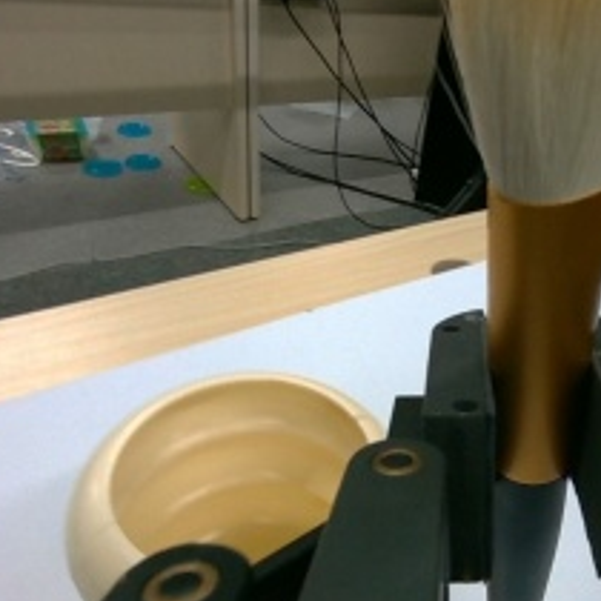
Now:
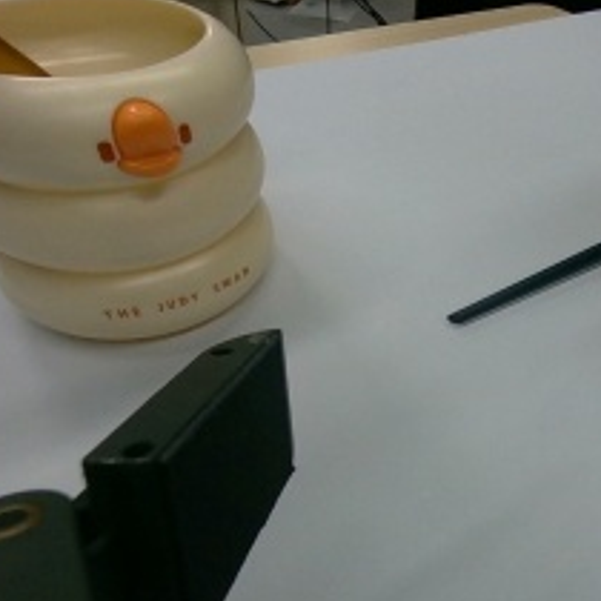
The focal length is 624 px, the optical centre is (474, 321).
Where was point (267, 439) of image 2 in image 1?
on the gripper
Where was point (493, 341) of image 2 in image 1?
out of view
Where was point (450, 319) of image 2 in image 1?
out of view
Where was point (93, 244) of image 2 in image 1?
out of view
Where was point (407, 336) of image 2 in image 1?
out of view
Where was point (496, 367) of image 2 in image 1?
out of view
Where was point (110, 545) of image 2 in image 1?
on the gripper
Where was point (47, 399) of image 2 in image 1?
out of view
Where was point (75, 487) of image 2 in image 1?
out of view
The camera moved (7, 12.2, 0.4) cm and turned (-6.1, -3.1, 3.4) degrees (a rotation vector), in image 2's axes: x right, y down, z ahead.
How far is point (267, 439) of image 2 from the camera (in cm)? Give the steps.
Same point in image 1: it moves with the camera, so can't triangulate
Depth ≈ 8.9 cm
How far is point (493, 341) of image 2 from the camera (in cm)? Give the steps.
Same point in image 1: out of view, so can't triangulate
Depth ≈ 25.7 cm
